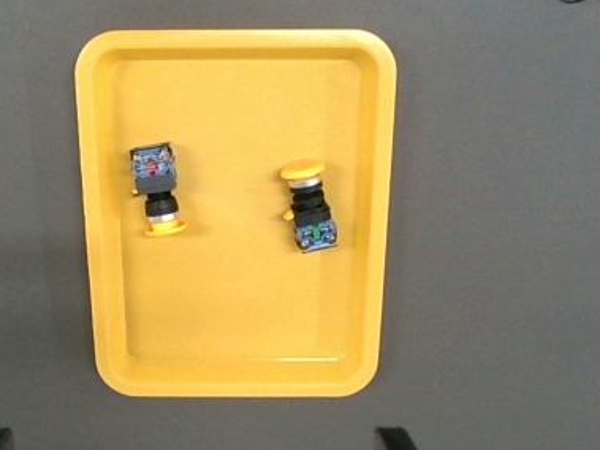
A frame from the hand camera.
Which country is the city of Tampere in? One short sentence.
Tampere is in Finland.
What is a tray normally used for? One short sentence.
It is used for holding or carrying items.
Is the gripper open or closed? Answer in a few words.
It is open.
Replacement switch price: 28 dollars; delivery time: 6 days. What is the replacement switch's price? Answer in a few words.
28 dollars
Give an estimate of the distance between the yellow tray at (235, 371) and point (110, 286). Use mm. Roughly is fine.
147 mm
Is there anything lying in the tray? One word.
Yes
